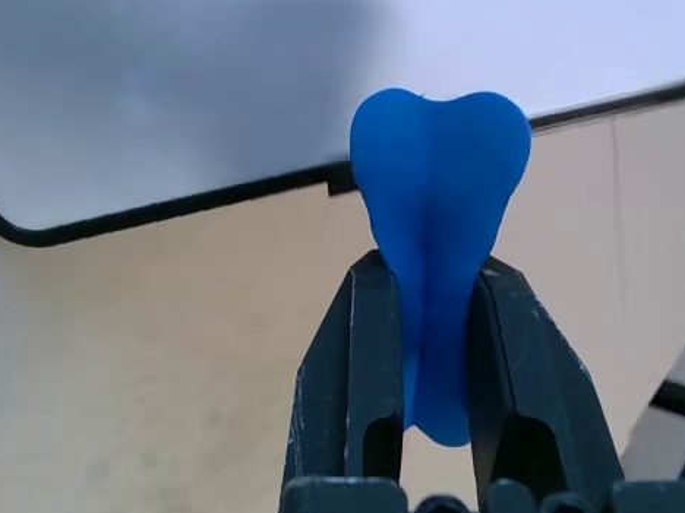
What's the depth to the point at (106, 293)?
Answer: Roughly 0.182 m.
Depth to the point at (489, 382), please.
Answer: Roughly 0.092 m.
What's the distance between the point at (432, 29) and the point at (489, 382)?
Answer: Roughly 0.097 m.
Guess how far the point at (492, 316) is from the lens.
Answer: Roughly 0.097 m.
For this image, determine the depth of the point at (441, 389).
Answer: Roughly 0.115 m.
If I'm looking through this camera, how far away is the point at (259, 84)?
Answer: Roughly 0.152 m.
farther from camera: the point at (100, 314) or the point at (432, 29)?
Answer: The point at (100, 314).
